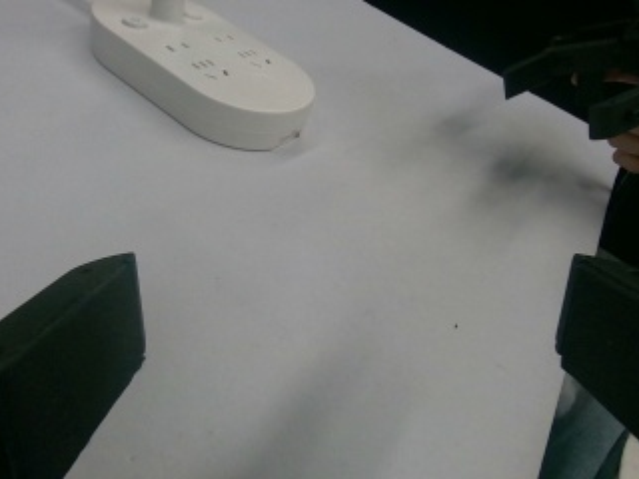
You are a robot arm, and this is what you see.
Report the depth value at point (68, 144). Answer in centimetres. Around 23.8 centimetres
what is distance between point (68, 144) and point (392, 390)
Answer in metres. Around 0.215 metres
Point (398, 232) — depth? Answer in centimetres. Around 27.6 centimetres
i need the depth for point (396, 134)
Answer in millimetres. Around 366 millimetres
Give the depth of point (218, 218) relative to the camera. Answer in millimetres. Around 236 millimetres
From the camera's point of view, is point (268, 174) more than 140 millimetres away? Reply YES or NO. YES
